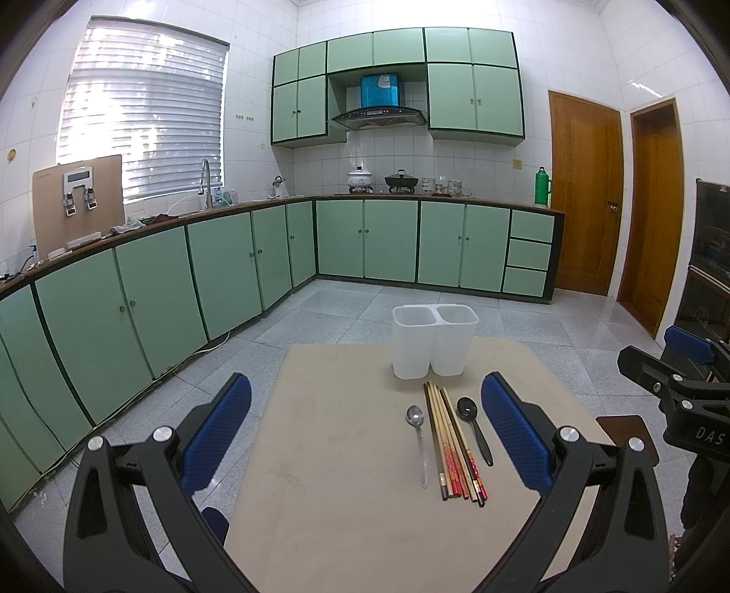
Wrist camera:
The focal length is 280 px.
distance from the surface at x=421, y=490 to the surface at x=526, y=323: 180.4 cm
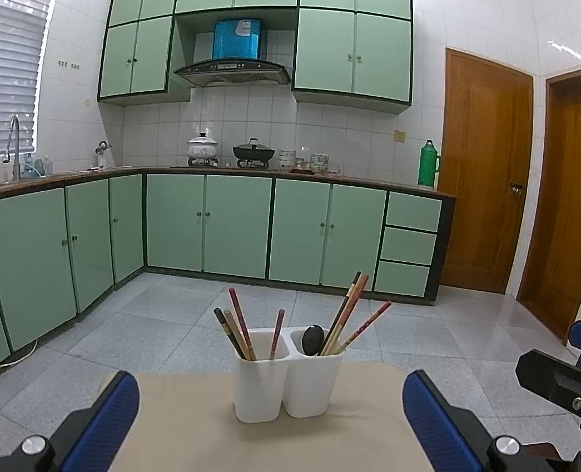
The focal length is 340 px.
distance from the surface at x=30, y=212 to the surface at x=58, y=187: 21.2 cm
